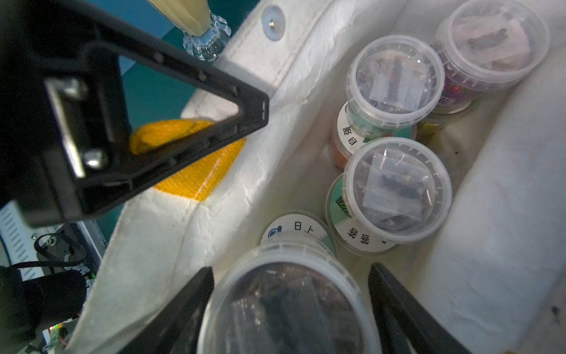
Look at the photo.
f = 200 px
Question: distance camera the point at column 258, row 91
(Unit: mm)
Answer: The point at column 258, row 91 sits 91 mm from the camera.

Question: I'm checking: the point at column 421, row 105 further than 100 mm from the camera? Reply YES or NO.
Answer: YES

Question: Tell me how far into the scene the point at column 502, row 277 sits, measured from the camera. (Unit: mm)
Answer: In camera coordinates, the point at column 502, row 277 has a depth of 96 mm.

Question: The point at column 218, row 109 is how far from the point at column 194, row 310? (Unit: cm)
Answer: From the point at column 194, row 310 to the point at column 218, row 109 it is 8 cm.

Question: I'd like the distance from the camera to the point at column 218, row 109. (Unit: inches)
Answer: The point at column 218, row 109 lies at roughly 4 in from the camera.

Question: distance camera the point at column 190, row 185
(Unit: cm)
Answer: From the viewpoint of this photo, the point at column 190, row 185 is 10 cm away.

